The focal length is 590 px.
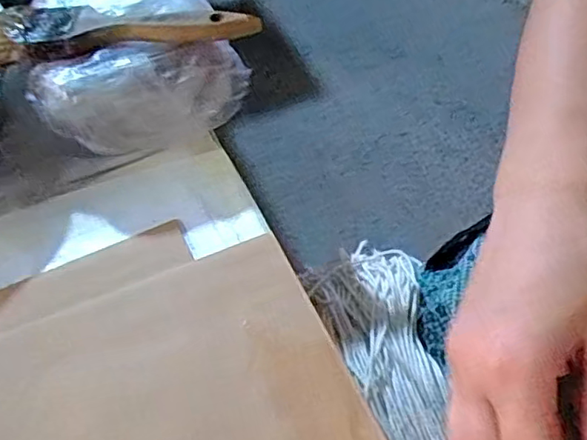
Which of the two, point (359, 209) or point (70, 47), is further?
point (359, 209)

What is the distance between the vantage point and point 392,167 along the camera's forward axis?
1.240 m

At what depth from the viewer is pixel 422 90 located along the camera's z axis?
140.3 centimetres

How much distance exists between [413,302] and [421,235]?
795 mm

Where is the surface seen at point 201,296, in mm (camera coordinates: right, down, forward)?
(-53, 44, 337)

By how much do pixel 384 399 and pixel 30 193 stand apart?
0.265 m

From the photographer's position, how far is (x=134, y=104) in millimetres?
368

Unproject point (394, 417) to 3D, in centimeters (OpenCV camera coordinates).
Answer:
(6.2, 12.0, 35.9)

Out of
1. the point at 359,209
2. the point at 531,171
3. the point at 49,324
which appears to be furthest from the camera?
the point at 359,209

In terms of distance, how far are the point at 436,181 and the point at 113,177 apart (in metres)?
0.934

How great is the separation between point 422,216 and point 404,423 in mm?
864

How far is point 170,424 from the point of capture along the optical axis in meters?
0.289

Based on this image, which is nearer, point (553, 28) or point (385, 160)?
point (553, 28)

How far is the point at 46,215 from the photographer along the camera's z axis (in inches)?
14.98

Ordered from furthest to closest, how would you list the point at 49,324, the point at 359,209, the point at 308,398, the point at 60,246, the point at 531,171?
1. the point at 359,209
2. the point at 60,246
3. the point at 49,324
4. the point at 308,398
5. the point at 531,171

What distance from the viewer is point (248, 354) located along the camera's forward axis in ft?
1.020

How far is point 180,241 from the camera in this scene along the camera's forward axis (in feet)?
1.194

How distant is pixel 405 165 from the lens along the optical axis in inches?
49.08

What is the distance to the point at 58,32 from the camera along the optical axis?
36.8 centimetres

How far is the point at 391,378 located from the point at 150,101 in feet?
0.755

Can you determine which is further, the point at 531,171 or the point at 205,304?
the point at 205,304

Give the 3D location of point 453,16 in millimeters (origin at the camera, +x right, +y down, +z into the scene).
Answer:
(421, -536, 1553)

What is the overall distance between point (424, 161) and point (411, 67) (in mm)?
318
